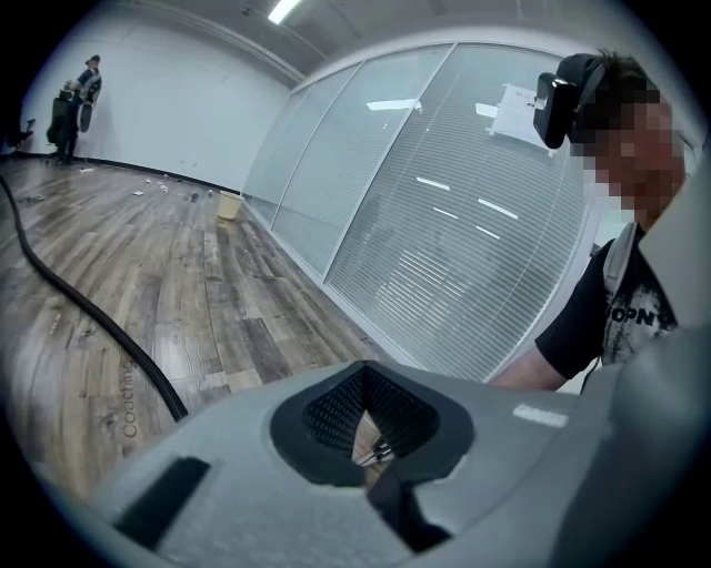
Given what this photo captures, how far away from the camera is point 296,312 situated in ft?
2.52

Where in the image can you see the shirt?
[636,320]

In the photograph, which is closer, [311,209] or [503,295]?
[503,295]

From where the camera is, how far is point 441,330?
2.329 ft

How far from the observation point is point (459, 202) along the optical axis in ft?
2.17

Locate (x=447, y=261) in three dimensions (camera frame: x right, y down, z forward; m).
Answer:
(0.387, -0.091, 0.702)

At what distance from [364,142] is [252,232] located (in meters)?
1.28

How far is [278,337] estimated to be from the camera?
58.0 centimetres

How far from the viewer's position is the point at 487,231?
1.969ft

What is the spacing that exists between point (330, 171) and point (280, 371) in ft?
4.31

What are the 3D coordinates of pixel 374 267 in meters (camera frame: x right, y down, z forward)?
(0.079, -0.075, 0.913)

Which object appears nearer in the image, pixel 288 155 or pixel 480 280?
pixel 480 280

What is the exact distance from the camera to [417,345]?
0.77 metres

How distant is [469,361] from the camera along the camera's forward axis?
63.1 centimetres

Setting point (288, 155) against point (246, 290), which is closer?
point (246, 290)

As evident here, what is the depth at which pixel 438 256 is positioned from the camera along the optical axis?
0.73 metres

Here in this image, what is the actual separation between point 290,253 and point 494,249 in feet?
4.62

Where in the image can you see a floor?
(132,396)

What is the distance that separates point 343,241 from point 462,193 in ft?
2.33
